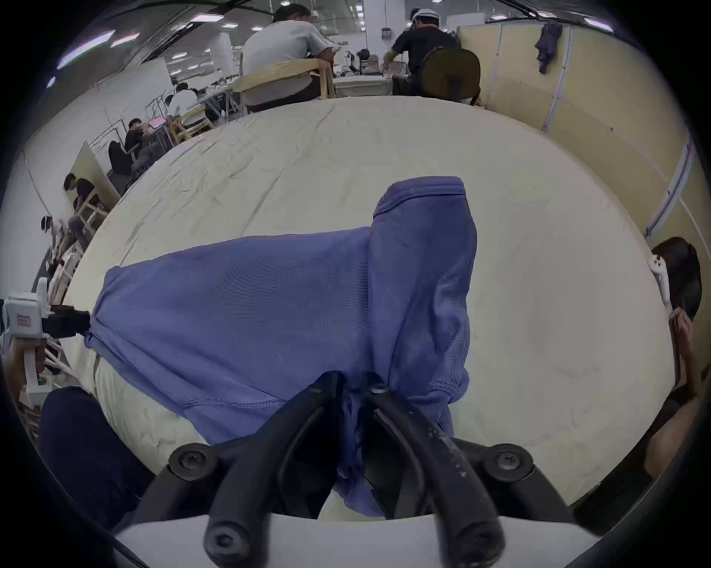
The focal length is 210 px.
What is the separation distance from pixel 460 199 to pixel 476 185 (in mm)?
197

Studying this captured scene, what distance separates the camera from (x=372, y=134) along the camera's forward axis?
1.113 ft

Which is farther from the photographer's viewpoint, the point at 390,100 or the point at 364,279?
the point at 390,100

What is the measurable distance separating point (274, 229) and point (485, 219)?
0.762 ft

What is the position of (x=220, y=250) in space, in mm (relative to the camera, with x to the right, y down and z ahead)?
(-114, -28, 152)

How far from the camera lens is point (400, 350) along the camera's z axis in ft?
0.342

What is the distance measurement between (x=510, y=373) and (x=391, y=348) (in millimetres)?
102

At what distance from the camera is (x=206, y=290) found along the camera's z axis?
0.141 meters

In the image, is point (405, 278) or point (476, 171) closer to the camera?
point (405, 278)

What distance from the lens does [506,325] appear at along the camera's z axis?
0.137 metres

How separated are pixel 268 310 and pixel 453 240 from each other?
4.87 inches

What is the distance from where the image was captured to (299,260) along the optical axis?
14.3 cm

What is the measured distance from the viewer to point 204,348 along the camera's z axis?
0.418ft

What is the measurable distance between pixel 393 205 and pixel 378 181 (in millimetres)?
166

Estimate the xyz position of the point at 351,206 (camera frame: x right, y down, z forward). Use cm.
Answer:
(-0.5, -8.4, 21.7)

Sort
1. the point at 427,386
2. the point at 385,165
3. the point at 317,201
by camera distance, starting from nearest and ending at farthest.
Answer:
1. the point at 427,386
2. the point at 317,201
3. the point at 385,165

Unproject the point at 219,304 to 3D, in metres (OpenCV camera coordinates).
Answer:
(-0.104, 0.016, 0.137)

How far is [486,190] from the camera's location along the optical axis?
0.746 feet

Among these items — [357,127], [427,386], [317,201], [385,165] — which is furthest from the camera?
[357,127]

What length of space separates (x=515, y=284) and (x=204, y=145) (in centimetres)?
90.1

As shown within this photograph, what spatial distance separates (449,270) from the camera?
11.1cm

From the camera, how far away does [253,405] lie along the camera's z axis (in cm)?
11.3
